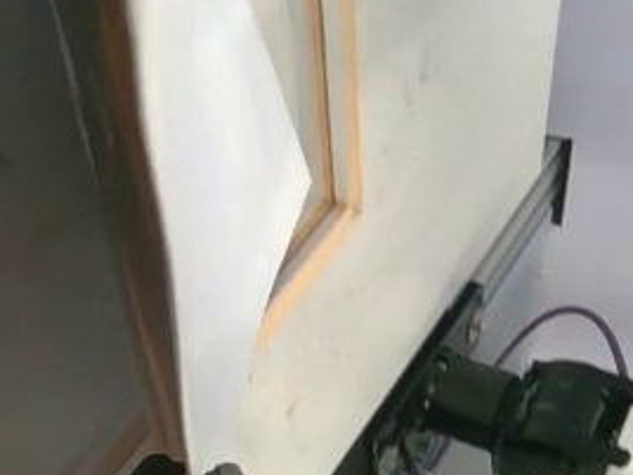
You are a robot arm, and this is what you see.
Range to the spot at pixel column 31, row 197? (Unit: millimetres)

328

The spot at pixel column 603, row 93 and the spot at pixel column 438, row 100: which one is nearer to the camera?

spot at pixel column 438, row 100

How far is the spot at pixel column 322, row 350 away from the spot at pixel column 523, row 5? (Unit: millimetres)

306

Work out how far the spot at pixel column 31, row 197 is from the spot at pixel column 596, row 53. (Unit: millimetres)

677

